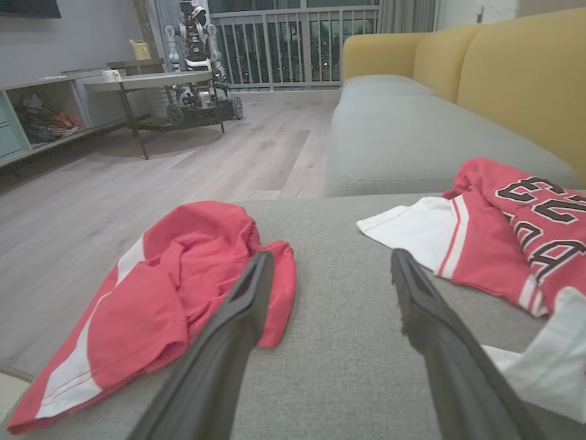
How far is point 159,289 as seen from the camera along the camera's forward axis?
24.7cm

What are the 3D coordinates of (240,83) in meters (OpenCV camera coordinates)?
(-0.677, -1.788, 4.082)

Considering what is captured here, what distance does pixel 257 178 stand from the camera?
1615 mm

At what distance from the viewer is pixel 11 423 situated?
0.202m

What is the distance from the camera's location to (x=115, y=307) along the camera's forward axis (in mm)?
244

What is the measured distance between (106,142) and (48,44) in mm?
739

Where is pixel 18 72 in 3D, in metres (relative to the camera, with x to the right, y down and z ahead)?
(-1.800, -0.968, 2.115)

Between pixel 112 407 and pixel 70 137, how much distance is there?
2.397m

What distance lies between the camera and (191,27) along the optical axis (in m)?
2.599

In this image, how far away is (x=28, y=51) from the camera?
7.132 feet

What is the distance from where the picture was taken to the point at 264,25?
3.690m

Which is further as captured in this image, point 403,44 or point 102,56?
point 102,56

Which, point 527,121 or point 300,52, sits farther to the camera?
point 300,52

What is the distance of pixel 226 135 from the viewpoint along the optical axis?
250.1 centimetres

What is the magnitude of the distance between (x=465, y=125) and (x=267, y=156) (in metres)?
1.281

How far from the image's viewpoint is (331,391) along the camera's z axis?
197 mm

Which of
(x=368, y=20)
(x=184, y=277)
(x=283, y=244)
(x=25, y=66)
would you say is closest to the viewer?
(x=184, y=277)

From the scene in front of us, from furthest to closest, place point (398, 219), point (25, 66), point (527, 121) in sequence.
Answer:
1. point (25, 66)
2. point (527, 121)
3. point (398, 219)

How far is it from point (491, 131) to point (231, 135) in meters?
2.039

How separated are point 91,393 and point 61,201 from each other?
170.4 cm

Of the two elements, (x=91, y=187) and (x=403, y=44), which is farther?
(x=403, y=44)

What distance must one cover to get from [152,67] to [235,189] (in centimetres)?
204.2

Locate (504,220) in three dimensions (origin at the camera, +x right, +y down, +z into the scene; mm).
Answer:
(216, 0, 279)
